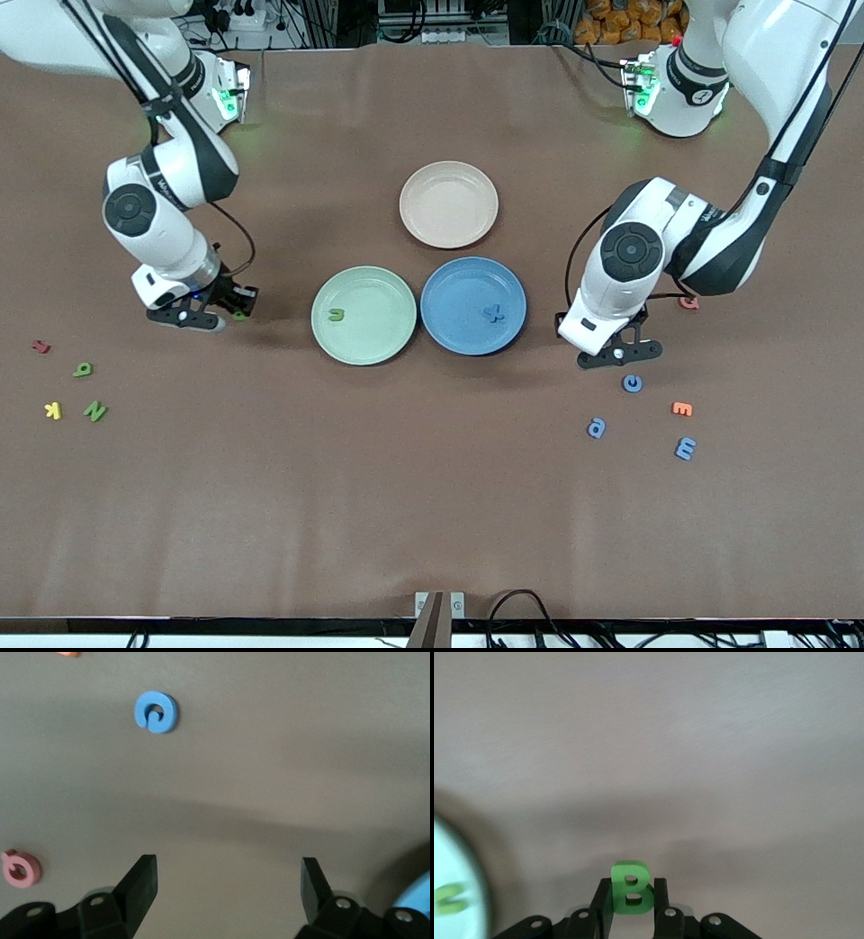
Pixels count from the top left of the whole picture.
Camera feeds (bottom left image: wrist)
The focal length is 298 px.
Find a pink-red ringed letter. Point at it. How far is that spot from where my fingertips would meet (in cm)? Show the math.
Where the fingertips would meet: pixel (229, 875), depth ≈ 16.4 cm
Pink-red ringed letter: pixel (19, 868), depth ≈ 28.1 cm
Ahead = object depth − fingertip depth = 28.1 − 16.4 = 11.7 cm
Right of the fingertips ≈ -20.8 cm
Down from the fingertips ≈ 3.9 cm
Total distance = √(ahead² + right² + down²) = √(11.7² + (-20.8)² + 3.9²) = 24.2 cm
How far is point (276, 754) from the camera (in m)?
0.23
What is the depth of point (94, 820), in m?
0.26
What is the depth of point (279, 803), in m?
0.24
